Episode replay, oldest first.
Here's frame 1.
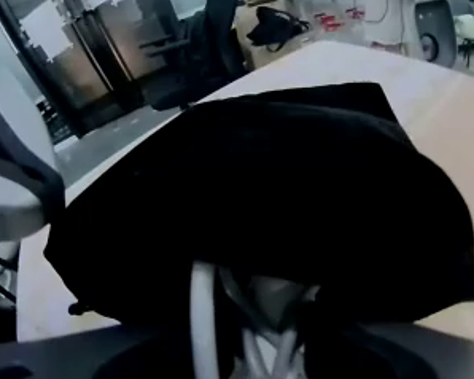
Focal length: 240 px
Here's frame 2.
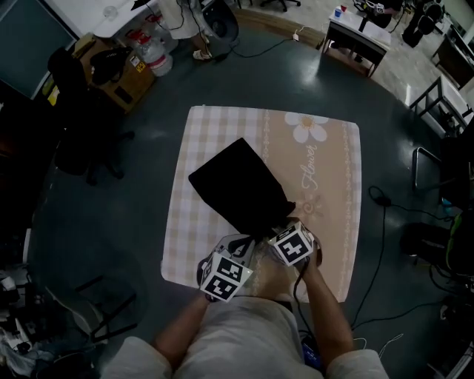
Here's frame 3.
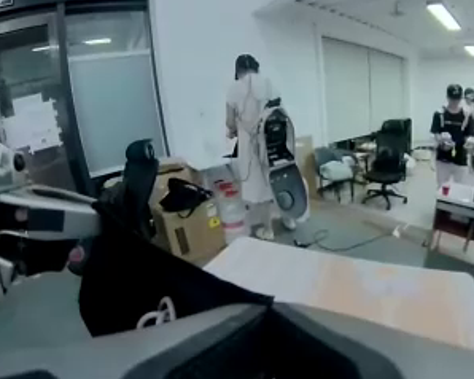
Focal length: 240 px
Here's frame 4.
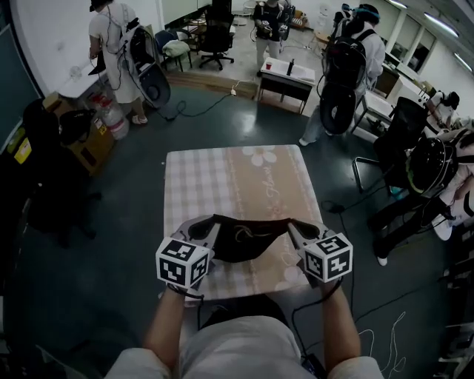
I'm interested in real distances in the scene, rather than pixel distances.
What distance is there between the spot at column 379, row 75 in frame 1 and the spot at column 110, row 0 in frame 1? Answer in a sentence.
Taking depth into account, the spot at column 379, row 75 in frame 1 and the spot at column 110, row 0 in frame 1 are 2.66 m apart.
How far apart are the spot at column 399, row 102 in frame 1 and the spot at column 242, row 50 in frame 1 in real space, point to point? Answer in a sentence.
Taking depth into account, the spot at column 399, row 102 in frame 1 and the spot at column 242, row 50 in frame 1 are 1.75 m apart.
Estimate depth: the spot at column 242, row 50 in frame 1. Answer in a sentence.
The z-distance from the camera to the spot at column 242, row 50 in frame 1 is 1.70 m.
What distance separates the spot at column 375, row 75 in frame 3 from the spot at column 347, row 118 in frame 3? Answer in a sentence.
Going straight from the spot at column 375, row 75 in frame 3 to the spot at column 347, row 118 in frame 3 covers 1.38 m.
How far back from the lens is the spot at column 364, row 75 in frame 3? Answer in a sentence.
Judging by eye, the spot at column 364, row 75 in frame 3 is 3.97 m from the camera.
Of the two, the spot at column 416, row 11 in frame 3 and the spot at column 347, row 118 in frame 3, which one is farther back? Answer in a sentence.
Depth comparison of the spot at column 416, row 11 in frame 3 and the spot at column 347, row 118 in frame 3: the farther is the spot at column 347, row 118 in frame 3.
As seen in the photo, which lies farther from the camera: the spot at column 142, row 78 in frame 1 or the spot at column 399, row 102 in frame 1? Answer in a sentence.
For the spot at column 142, row 78 in frame 1 versus the spot at column 399, row 102 in frame 1, the deeper object is the spot at column 142, row 78 in frame 1.
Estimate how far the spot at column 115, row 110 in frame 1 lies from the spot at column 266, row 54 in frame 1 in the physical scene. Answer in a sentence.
The 3D distance between the spot at column 266, row 54 in frame 1 and the spot at column 115, row 110 in frame 1 comes to 2.02 m.
